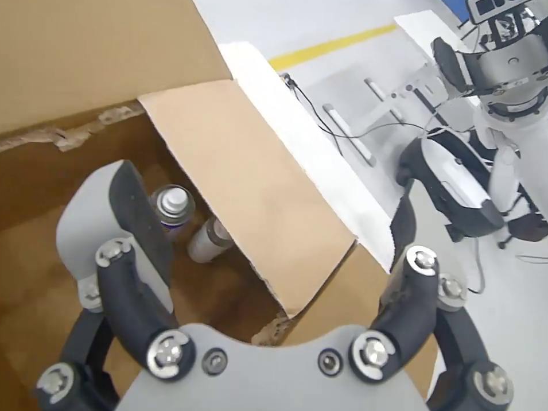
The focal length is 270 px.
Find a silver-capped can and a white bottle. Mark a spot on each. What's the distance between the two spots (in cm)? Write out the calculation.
Silver-capped can: pixel (173, 204), depth ≈ 27.0 cm
White bottle: pixel (206, 239), depth ≈ 29.4 cm
Difference across the image ≈ 4.8 cm
Depth difference = 29.4 - 27.0 = 2.4 cm
Distance = √(difference across the image² + depth difference²) = √(4.8² + 2.4²) = 5.4 cm
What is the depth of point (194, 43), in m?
0.293
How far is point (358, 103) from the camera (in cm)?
200.3
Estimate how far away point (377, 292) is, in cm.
27.8
